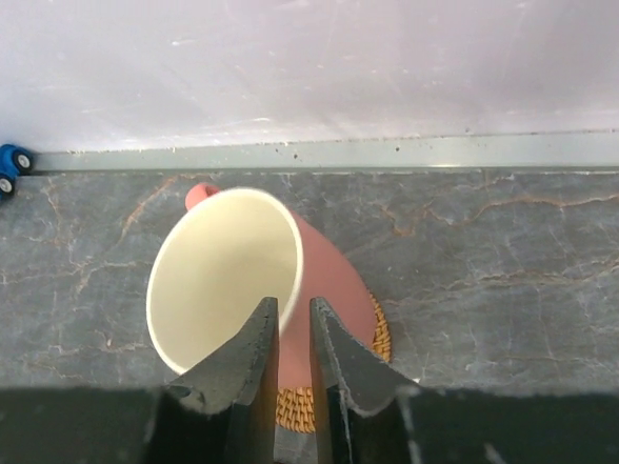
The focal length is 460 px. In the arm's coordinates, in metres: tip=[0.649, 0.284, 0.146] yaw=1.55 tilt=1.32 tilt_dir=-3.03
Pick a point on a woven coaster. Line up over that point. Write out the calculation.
Woven coaster: at (296, 418)
Going straight down, the gripper lands at: (402, 363)
Gap right in the picture: about -0.064 m
Gap up in the picture: about -0.027 m
Picture right, in the arm's axes = (cos(yaw), sin(yaw)) = (cos(1.55), sin(1.55)) = (0.021, 1.000)
Picture up, in the arm's axes = (-sin(yaw), cos(yaw)) = (-1.000, 0.021)
Move = gap right * picture right + gap up * picture up = -0.064 * (0.021, 1.000) + (-0.027) * (-1.000, 0.021) = (0.026, -0.065) m
New position = tip + move = (0.649, 0.284) + (0.026, -0.065) = (0.675, 0.219) m
Distance to move = sqrt(0.026^2 + (-0.065)^2) = 0.070 m
Lined up before the move (within 0.02 m)? 0.070 >= 0.02, so no
